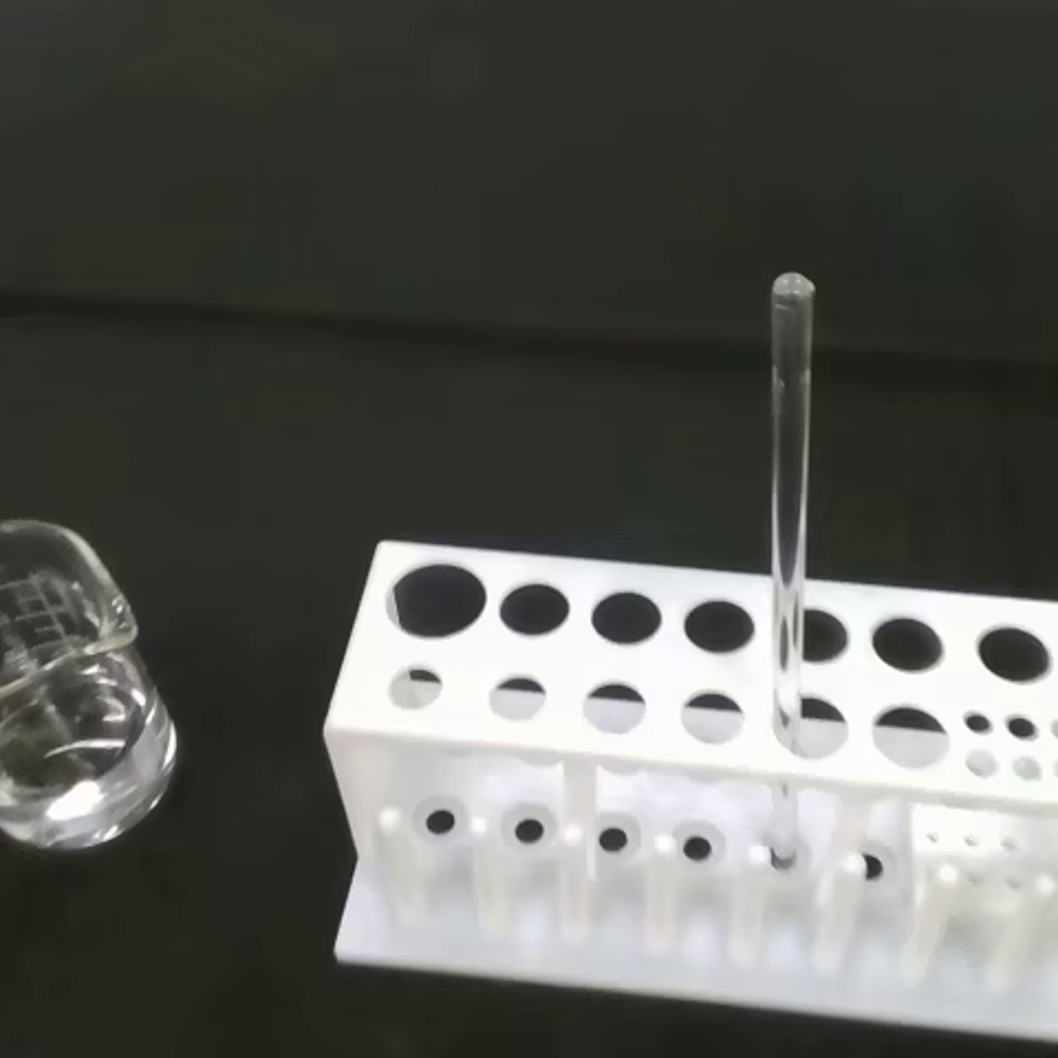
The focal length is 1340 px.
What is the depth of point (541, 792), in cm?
46.0
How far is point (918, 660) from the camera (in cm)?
43.4
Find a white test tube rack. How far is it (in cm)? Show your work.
Location: (583, 876)
Edge pixels: (707, 1000), (748, 576)
Span in pixels = sqrt((748 - 707)**2 + (1000 - 576)**2) = 426 px
Physical span ~ 13.2 cm
Depth = focal length * physical span / span in pixels = 1340 * 13.2 / 426 = 41.5 cm
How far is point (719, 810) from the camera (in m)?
0.46
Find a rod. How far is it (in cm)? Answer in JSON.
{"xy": [792, 292], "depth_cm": 26.7}
